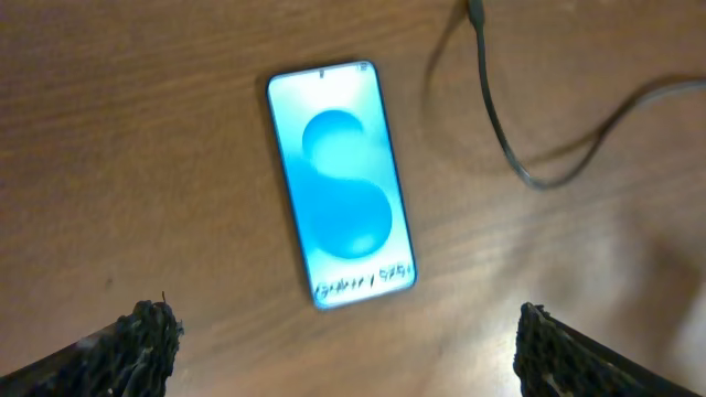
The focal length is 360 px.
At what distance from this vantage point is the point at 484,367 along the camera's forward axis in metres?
0.276

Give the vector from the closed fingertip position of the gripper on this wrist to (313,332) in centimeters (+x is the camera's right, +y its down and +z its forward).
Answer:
(-2.7, 6.0, 15.7)

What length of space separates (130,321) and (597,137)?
1.085ft

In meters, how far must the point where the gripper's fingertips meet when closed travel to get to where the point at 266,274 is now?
0.162

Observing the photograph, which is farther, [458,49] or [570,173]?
[570,173]

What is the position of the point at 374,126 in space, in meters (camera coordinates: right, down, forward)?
(0.014, -0.050, 0.245)

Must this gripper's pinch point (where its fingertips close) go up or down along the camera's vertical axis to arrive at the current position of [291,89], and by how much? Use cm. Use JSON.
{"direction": "up", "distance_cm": 10.6}

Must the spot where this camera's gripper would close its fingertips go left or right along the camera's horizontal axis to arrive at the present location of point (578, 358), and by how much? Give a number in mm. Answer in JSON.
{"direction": "right", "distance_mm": 46}

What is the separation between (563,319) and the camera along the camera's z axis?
0.941ft

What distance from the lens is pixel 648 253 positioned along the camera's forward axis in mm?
299

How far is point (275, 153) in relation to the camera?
0.797 feet

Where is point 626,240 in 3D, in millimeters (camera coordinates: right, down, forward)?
(226, 35, 294)

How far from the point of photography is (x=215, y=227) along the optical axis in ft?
0.781

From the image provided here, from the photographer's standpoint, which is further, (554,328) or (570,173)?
(570,173)

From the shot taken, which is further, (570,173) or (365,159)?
(570,173)

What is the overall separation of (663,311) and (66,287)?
45.6cm

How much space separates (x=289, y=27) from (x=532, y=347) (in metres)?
0.234

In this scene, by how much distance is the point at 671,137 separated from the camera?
29.8 cm

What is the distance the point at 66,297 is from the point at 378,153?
8.68 inches

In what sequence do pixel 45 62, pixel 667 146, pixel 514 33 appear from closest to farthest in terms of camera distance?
pixel 45 62 → pixel 514 33 → pixel 667 146

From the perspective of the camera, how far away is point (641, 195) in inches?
11.63

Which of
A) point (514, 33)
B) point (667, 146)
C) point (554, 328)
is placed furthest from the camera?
point (667, 146)

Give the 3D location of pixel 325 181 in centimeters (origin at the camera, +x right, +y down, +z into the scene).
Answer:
(-1.9, -1.2, 24.1)

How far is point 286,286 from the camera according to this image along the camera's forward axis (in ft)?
0.812

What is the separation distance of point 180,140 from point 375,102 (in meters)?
0.131

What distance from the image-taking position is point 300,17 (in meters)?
0.242

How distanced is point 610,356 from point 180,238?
233mm
